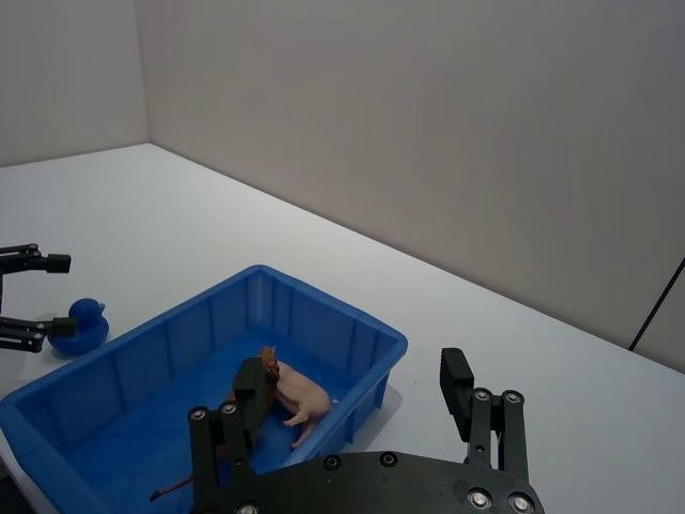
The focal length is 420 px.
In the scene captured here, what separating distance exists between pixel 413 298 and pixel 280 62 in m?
0.422

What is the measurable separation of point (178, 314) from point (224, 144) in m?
0.538

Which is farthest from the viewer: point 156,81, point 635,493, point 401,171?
point 156,81

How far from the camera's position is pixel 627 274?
1.519 ft

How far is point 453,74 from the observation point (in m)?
0.506

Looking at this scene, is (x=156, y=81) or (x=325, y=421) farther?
(x=156, y=81)

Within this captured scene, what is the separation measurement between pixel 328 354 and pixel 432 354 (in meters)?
0.117

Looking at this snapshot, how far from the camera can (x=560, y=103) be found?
1.467ft

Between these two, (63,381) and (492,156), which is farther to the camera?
(492,156)

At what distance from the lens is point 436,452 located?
0.351m

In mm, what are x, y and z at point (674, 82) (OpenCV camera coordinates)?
(309, -161, 385)

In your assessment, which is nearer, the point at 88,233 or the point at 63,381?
the point at 63,381

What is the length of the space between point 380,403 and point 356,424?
3.5 cm

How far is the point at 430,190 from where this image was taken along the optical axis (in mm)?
578

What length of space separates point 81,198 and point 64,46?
30.2 cm

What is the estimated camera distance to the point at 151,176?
787 mm

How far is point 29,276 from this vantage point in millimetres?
504

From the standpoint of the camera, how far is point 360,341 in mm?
384

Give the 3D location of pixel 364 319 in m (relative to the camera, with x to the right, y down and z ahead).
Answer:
(0.022, 0.055, 0.377)

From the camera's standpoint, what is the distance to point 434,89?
1.728 feet

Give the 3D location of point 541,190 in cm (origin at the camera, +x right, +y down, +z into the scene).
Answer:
(23.5, -7.9, 49.0)

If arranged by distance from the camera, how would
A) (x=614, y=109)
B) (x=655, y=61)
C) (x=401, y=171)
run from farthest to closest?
(x=401, y=171) → (x=614, y=109) → (x=655, y=61)

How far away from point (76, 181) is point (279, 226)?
1.270 feet
